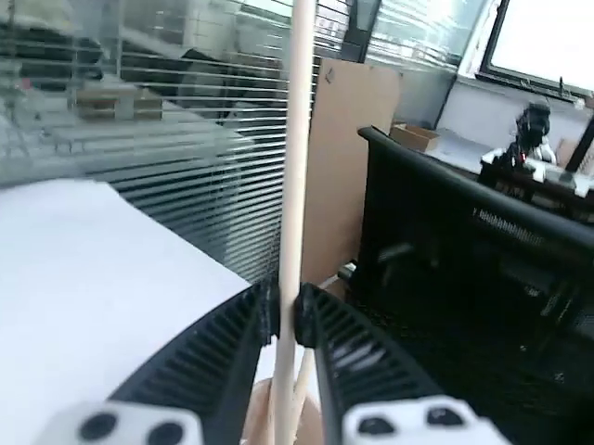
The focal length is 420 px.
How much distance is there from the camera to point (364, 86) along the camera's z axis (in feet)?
3.971

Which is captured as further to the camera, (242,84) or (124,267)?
(242,84)

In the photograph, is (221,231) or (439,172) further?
(221,231)

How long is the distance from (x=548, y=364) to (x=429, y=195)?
0.972 ft

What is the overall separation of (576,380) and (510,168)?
0.642 m

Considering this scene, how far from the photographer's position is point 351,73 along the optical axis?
1146mm

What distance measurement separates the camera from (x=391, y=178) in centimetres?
60.1

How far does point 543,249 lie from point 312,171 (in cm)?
75.4

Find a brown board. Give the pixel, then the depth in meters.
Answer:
(347, 158), 1.236 meters

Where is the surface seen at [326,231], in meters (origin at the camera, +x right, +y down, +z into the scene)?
(0.062, 0.026, 1.281)

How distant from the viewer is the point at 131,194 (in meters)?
0.848

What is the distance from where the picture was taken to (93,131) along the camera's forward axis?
0.738 metres

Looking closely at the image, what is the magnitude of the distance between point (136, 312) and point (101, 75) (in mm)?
476

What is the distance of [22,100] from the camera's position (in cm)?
63.7

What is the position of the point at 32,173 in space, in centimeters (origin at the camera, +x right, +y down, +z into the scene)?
(-44.5, -8.0, 68.2)

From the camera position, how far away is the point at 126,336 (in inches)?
15.96

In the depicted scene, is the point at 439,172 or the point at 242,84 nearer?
the point at 439,172

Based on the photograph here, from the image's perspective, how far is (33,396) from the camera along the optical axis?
327 mm
